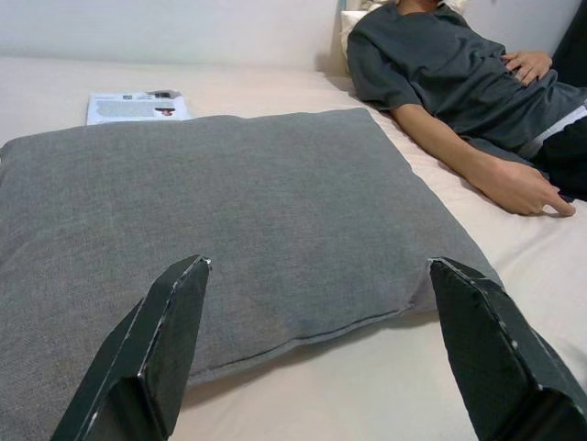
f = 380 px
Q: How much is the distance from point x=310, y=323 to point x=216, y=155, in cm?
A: Roughly 14.3 cm.
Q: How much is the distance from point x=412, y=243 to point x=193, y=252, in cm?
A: Roughly 17.1 cm.
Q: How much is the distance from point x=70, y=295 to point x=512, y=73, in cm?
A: Roughly 86.2 cm.
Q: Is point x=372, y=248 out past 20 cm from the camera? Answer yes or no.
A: Yes
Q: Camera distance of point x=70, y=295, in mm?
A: I'd estimate 197 mm.
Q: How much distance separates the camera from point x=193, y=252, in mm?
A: Looks like 224 mm.
